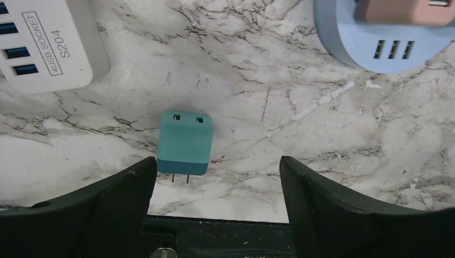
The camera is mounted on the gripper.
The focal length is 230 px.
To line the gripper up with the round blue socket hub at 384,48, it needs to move 4.6 in to the right.
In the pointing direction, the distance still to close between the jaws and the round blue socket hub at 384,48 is 2.7 in.
